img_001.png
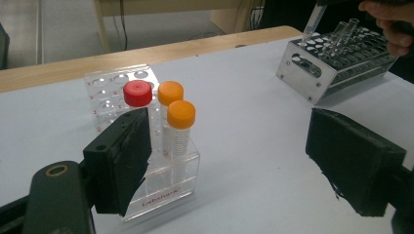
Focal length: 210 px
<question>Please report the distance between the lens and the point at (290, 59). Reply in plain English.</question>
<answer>38.7 cm, roughly.</answer>
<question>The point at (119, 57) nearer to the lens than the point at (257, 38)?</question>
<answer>Yes.</answer>
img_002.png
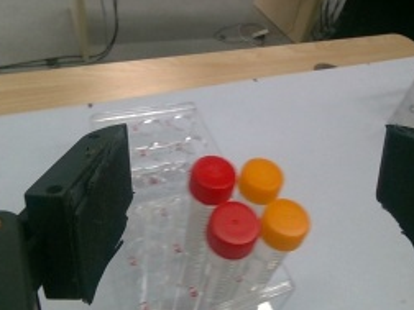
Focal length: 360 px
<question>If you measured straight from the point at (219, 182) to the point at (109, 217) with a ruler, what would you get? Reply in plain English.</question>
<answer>I get 7.7 cm.</answer>
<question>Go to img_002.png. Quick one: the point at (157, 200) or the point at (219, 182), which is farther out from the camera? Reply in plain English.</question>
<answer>The point at (157, 200) is farther.</answer>
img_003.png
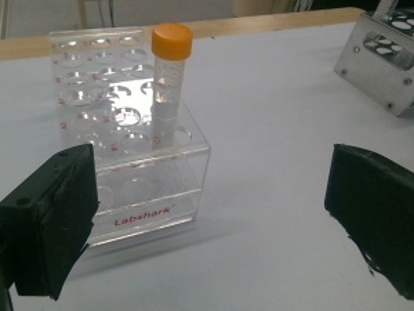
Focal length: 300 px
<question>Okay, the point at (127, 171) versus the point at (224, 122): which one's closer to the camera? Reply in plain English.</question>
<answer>The point at (127, 171) is closer to the camera.</answer>
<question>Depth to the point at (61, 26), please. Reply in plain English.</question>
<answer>It's 184.1 cm away.</answer>
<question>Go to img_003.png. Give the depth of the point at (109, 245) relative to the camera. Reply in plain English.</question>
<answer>19.3 cm.</answer>
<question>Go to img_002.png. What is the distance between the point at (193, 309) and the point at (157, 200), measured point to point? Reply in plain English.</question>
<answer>I get 6.6 cm.</answer>
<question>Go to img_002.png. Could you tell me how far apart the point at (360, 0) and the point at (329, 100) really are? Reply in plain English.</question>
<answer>119.2 cm</answer>
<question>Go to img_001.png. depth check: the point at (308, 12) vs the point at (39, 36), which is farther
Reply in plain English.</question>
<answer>The point at (39, 36) is further.</answer>
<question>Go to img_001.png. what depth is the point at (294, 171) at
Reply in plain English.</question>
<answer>It's about 27.2 cm away.</answer>
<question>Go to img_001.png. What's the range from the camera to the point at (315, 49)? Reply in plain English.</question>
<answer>I'd estimate 36.3 cm.</answer>
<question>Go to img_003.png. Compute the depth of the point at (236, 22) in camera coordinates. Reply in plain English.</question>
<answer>It's roughly 52.7 cm from the lens.</answer>
